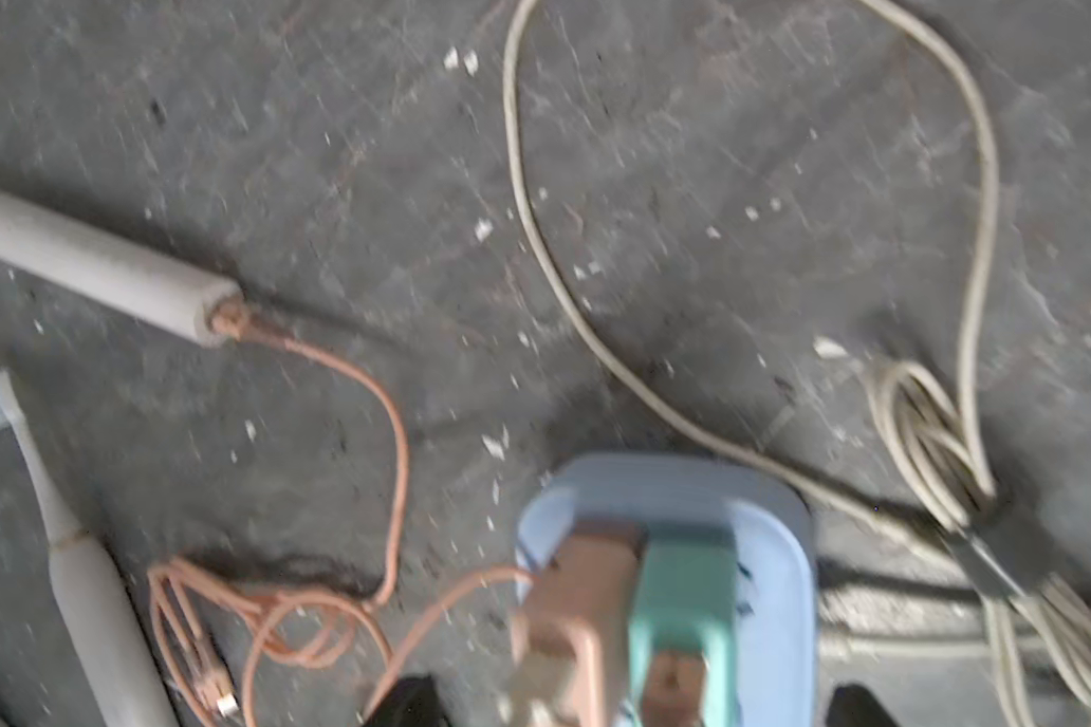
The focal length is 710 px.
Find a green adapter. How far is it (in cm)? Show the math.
Pixel: (687, 588)
Edges: (628, 647), (734, 650)
Apparent size = √((734 − 628)² + (650 − 647)²) = 106 px
True size ≈ 2.7 cm
Depth = focal length × true size / apparent size = 710 × 2.7 / 106 = 18.1 cm
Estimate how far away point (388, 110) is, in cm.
24.4
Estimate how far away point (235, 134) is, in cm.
26.2
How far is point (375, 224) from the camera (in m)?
0.255
